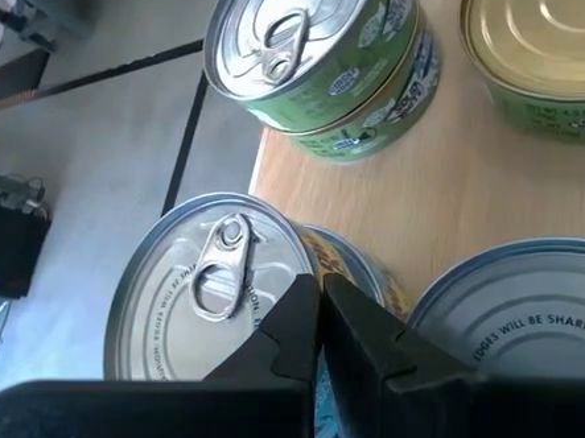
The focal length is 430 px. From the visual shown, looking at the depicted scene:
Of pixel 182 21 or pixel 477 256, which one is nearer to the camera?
pixel 477 256

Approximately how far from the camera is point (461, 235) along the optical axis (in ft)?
0.527

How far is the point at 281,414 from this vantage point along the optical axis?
1.39 inches

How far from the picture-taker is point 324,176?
206 millimetres

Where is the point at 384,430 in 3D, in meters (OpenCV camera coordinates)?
(0.013, 0.030, 0.060)

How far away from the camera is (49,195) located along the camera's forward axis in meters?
2.532

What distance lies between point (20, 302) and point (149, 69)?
4.834ft

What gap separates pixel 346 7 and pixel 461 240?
0.301ft

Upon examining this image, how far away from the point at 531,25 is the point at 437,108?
5.0 cm

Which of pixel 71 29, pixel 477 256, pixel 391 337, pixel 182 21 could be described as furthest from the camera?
pixel 71 29

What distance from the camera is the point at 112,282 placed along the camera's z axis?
73.37 inches

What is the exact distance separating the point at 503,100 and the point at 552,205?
40 millimetres

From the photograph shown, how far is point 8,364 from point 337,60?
2.672 m

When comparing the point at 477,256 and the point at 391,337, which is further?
the point at 477,256

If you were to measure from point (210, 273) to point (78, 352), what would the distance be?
80.21 inches

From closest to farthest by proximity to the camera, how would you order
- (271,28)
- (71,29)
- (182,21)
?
(271,28)
(182,21)
(71,29)

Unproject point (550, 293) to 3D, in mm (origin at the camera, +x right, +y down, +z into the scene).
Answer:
(65, 19, 110)

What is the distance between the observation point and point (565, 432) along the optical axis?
0.121 feet

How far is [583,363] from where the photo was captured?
0.339ft

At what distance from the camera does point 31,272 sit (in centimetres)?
233.7

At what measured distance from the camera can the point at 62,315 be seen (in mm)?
2022

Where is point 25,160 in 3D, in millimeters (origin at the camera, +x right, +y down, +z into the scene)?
(-1873, -413, 2942)

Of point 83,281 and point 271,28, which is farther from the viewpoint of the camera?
point 83,281
